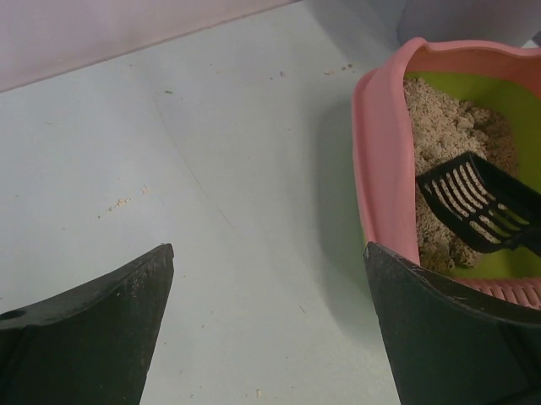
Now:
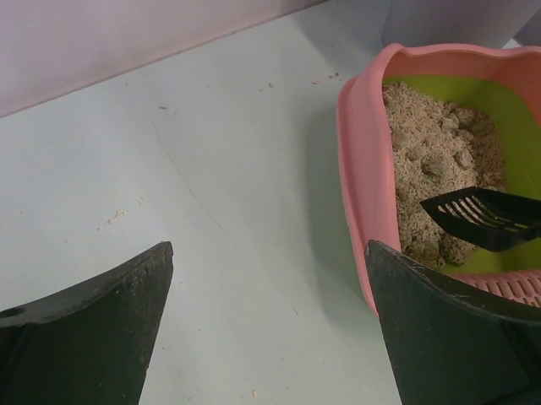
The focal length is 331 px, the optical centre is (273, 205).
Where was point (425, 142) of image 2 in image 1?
[440, 141]
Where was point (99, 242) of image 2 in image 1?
[99, 231]
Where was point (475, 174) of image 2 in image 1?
hidden
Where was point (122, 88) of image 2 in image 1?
[125, 69]
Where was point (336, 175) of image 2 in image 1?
[347, 170]
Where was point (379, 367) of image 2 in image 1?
[386, 369]
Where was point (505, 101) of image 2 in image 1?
[524, 103]
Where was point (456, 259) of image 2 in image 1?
[467, 262]
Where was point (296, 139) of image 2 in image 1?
[306, 132]
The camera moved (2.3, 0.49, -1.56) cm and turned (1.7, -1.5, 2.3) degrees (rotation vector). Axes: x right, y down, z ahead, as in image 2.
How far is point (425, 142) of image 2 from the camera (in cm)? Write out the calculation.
Same point in image 1: (440, 141)
Lens distortion: small
Corrected for the turn = (440, 141) rotated by (-1.7, 1.5, -2.3) degrees = (447, 143)
Shift in x = 447 - 425 = 22 px
Pixels from centre = 447 - 273 = 174 px
Depth = (focal length * move right - pixels from centre * move ahead) / shift = (331 * 2.3 - 174 * (-1.56)) / 22 = (761.3 - (-271.44)) / 22 = 1032.74 / 22 = 46.9 cm
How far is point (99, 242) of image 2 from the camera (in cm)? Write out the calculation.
Same point in image 1: (99, 231)
Lens distortion: small
Corrected for the turn = (99, 231) rotated by (-1.7, 1.5, -2.3) degrees = (111, 247)
Shift in x = 111 - 99 = 12 px
Pixels from centre = 111 - 273 = -162 px
Depth = (focal length * move right - pixels from centre * move ahead) / shift = (331 * 2.3 - (-162) * (-1.56)) / 12 = (761.3 - 252.72) / 12 = 508.58 / 12 = 42.4 cm
